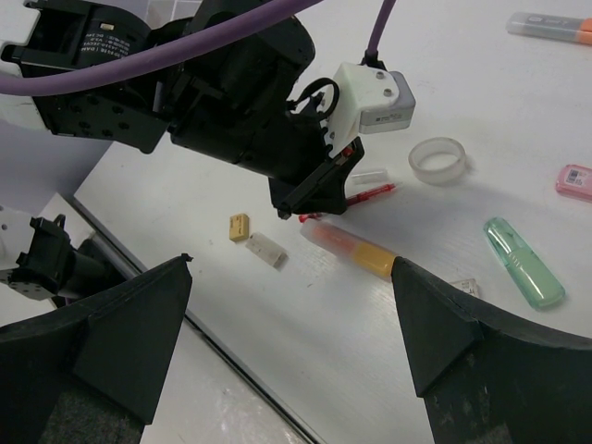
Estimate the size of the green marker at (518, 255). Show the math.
Physical span: about 8.5 cm
Edges: (494, 218), (551, 304)
Apparent span = sqrt((551 - 494)^2 + (304 - 218)^2) = 103 px
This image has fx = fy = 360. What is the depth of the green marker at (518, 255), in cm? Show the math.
Depth = focal length * physical span / apparent span = 360 * 8.5 / 103 = 29.7 cm
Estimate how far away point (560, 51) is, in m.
0.38
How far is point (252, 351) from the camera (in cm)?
39.2
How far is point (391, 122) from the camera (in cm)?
26.8
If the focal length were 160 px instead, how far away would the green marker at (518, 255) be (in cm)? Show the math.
Depth = focal length * physical span / apparent span = 160 * 8.5 / 103 = 13.2 cm
